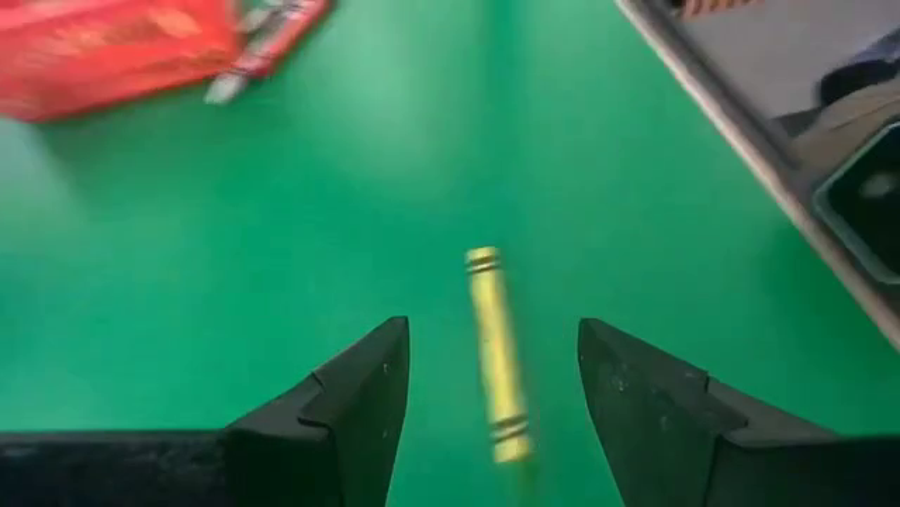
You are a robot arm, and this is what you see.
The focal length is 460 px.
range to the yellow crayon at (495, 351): 15.8cm
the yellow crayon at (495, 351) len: 7.7cm
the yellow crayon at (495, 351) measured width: 1.3cm
